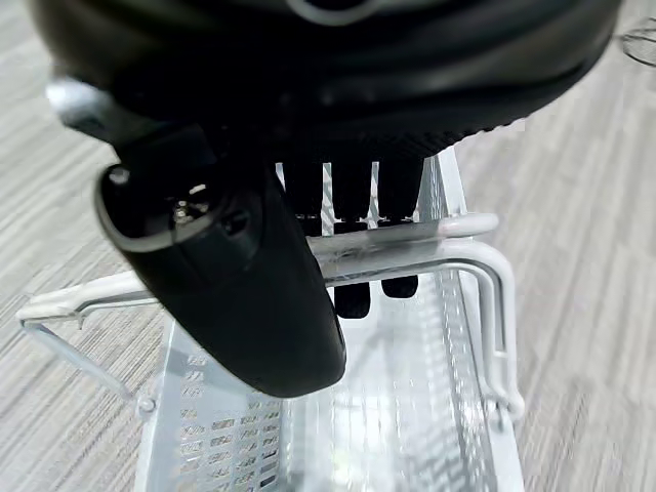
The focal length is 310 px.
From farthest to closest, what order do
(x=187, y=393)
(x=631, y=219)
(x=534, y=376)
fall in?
(x=631, y=219) → (x=534, y=376) → (x=187, y=393)

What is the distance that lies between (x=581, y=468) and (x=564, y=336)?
235mm

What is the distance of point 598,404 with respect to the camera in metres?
0.559

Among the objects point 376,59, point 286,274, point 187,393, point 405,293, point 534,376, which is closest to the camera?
point 376,59

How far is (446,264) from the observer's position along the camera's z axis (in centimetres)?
9.5

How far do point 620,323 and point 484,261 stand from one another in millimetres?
789

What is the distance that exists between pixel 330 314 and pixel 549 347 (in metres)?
0.718

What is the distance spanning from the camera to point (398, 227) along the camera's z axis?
0.097m

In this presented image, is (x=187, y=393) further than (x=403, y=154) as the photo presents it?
Yes

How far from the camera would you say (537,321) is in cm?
65.4

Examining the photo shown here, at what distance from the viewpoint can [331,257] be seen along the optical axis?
0.315ft

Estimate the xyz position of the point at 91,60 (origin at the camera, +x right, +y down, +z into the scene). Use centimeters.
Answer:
(-3.6, -2.9, 4.6)

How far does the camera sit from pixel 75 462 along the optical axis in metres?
0.576

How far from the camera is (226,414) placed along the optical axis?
257 mm

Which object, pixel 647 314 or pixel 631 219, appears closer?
pixel 647 314

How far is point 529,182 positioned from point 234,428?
921 millimetres

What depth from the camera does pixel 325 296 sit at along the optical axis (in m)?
0.083

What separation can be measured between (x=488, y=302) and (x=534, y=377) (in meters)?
0.639

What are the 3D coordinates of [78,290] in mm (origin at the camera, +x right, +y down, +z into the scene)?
(-111, 16, 138)

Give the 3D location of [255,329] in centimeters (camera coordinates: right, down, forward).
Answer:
(-1.7, 1.7, 7.1)

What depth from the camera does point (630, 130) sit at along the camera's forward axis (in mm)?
893

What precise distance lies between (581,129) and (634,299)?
1.778 ft

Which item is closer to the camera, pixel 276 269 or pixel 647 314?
pixel 276 269
